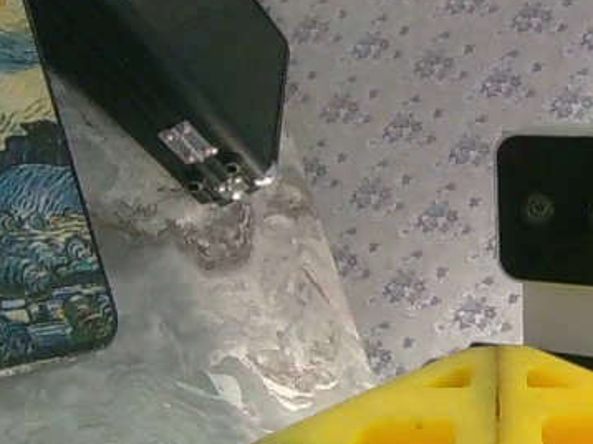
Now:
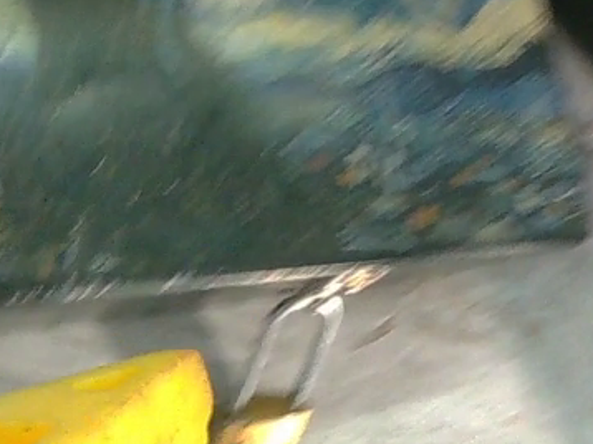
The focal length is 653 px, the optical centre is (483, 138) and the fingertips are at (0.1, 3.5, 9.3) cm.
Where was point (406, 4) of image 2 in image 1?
out of view
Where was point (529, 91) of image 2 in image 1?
[19, 187]
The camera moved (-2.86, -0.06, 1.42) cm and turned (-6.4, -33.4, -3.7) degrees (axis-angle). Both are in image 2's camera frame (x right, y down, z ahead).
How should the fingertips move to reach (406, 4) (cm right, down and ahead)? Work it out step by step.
Same point in image 1: out of view, so can't triangulate
Depth by eye ≈ 23.6 cm
Right of the camera = (x - centre x) * depth / focal length = (406 - 483) * 23.6 / 653 = -2.8 cm
Down from the camera = (y - centre y) * depth / focal length = (4 - 138) * 23.6 / 653 = -4.8 cm
Offset = (right, down, depth) - fingertips = (-2.8, -4.8, 23.6) - (0.1, 3.5, 9.3) = (-2.9, -8.3, 14.3) cm
Between the fingers? no
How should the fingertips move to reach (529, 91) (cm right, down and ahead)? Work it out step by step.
Same point in image 1: (19, 187)
Lens distortion: small
Corrected for the turn = (19, 187) rotated by (6.4, 33.4, 3.7) degrees = (461, 96)
Parallax in x = 461 - 529 = -68 px
Pixels from centre = 461 - 483 = -22 px
Depth = (focal length * move right - pixels from centre * move ahead) / parallax = (653 * (-2.86) - (-22) * 1.42) / (-68) = (-1867.58 - (-31.24)) / (-68) = -1836.34 / (-68) = 27.0 cm
Right of the camera = (x - centre x) * depth / focal length = (529 - 483) * 27.0 / 653 = 1.9 cm
Down from the camera = (y - centre y) * depth / focal length = (91 - 138) * 27.0 / 653 = -1.9 cm
Offset = (right, down, depth) - fingertips = (1.9, -1.9, 27.0) - (0.1, 3.5, 9.3) = (1.8, -5.4, 17.7) cm
Between the fingers? no
